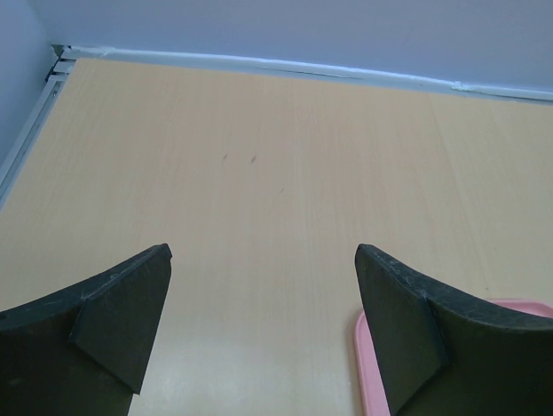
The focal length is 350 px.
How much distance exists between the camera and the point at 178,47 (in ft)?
1.673

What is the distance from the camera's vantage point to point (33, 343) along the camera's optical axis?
66mm

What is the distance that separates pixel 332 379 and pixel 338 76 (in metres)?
0.419

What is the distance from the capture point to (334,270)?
34.5 centimetres

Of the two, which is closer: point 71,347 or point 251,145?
point 71,347

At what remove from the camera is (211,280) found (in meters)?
0.328

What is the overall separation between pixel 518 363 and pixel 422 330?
0.033m

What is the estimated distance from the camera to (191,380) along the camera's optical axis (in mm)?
281

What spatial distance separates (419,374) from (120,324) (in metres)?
0.084

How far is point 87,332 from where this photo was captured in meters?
0.085

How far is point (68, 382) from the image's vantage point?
0.077 metres

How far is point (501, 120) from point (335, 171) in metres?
0.276

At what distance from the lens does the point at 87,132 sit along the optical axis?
1.349 ft

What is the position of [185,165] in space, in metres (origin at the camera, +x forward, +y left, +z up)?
(0.397, 0.104, 0.048)

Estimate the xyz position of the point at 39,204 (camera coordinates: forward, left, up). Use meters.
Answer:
(0.354, 0.244, 0.003)

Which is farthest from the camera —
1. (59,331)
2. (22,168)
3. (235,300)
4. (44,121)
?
(44,121)

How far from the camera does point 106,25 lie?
484 mm

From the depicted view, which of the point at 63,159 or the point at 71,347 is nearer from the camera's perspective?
the point at 71,347

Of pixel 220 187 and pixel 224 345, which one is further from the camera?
pixel 220 187

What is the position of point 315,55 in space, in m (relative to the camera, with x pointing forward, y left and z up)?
(0.515, -0.058, 0.225)

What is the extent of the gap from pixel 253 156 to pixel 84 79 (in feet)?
0.844

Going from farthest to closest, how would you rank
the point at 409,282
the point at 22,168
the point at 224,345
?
the point at 22,168 > the point at 224,345 > the point at 409,282

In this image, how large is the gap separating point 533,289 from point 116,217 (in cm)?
43.7
